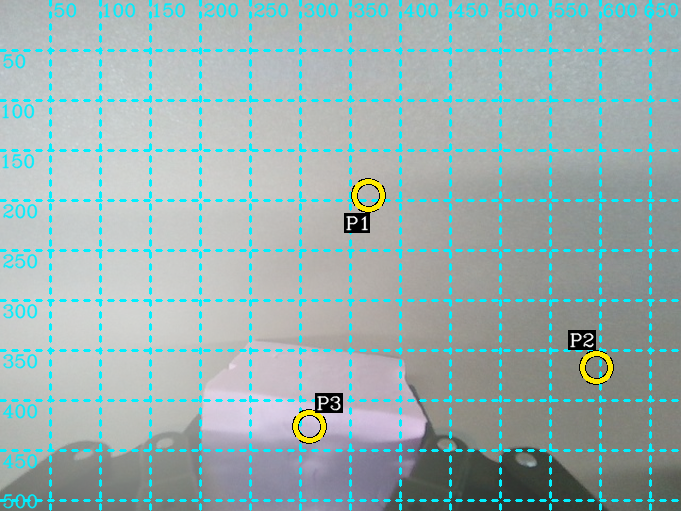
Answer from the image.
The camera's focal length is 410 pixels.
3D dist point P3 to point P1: 82mm
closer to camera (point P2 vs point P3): Point P3
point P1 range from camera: 152mm
